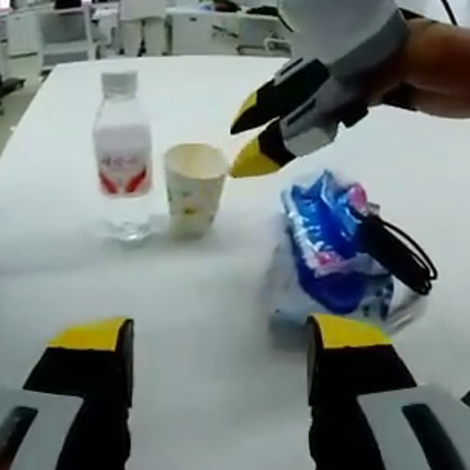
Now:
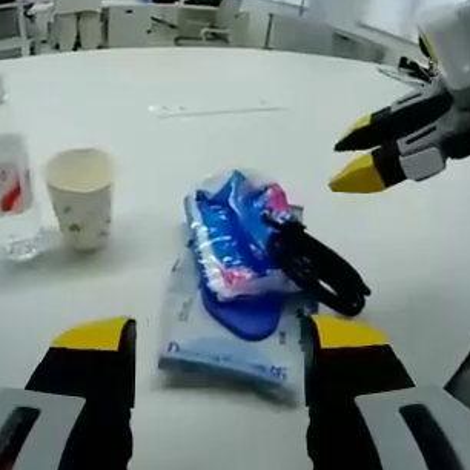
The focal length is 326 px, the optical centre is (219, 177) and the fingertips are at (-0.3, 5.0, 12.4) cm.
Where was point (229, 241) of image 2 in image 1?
[321, 230]
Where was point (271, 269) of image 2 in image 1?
[359, 252]
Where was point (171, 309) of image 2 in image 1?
[274, 282]
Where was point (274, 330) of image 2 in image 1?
[358, 305]
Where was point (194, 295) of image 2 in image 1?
[292, 272]
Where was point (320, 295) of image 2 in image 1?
[399, 274]
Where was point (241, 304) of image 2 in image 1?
[332, 282]
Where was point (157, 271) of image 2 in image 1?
[261, 251]
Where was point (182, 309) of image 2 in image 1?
[283, 283]
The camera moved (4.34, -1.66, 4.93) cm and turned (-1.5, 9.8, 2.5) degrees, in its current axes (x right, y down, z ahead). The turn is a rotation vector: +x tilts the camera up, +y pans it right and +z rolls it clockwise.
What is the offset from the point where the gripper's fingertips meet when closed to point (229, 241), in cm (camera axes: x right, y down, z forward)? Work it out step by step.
Same point in image 1: (321, 230)
Lens distortion: too large to triangulate
Depth ≈ 30.3 cm
Right of the camera = (x − centre x) × depth / focal length = (229 − 219) × 30.3 / 326 = 0.9 cm
Down from the camera = (y − centre y) × depth / focal length = (241 − 177) × 30.3 / 326 = 5.9 cm
From the fingertips = (right, down, depth) − fingertips = (0.9, 5.9, 30.3) − (-0.3, 5.0, 12.4) = (1.2, 0.9, 17.9) cm
Is that point where the fingertips would close? no
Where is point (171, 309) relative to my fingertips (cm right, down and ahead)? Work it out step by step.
Same point in image 1: (274, 282)
Lens distortion: too large to triangulate
Depth ≈ 24.3 cm
Right of the camera ≈ -3.9 cm
Down from the camera ≈ 10.5 cm
From the fingertips = (right, down, depth) − fingertips = (-3.9, 10.5, 24.3) − (-0.3, 5.0, 12.4) = (-3.6, 5.5, 11.9) cm
Is that point where the fingertips would close? no
